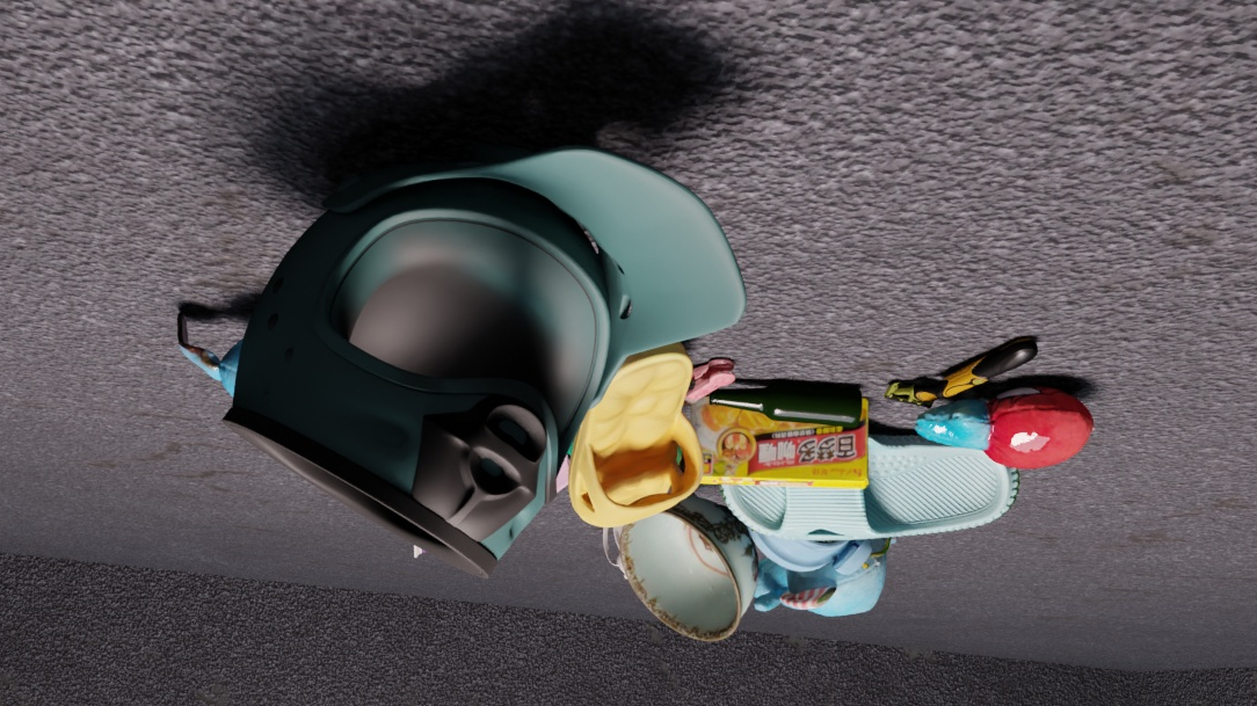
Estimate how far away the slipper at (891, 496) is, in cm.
98.5
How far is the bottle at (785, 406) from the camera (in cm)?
87.9
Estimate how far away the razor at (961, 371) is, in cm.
80.1
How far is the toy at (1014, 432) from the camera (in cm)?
84.5
